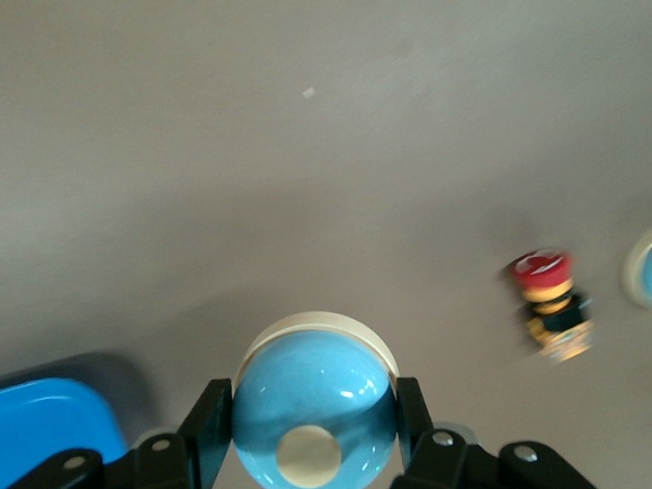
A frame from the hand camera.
the depth at pixel (624, 410)?
1: 775 mm
2: 361 mm
2: 361 mm
the depth at pixel (134, 73)?
1: 282 mm
2: 183 mm
1: 282 mm
the depth at the blue bell @ (311, 424)?
1: 186 mm
2: 132 mm
2: 132 mm
the depth at pixel (372, 68)?
1: 603 mm
2: 419 mm
3: 203 mm
4: 292 mm
4: 292 mm
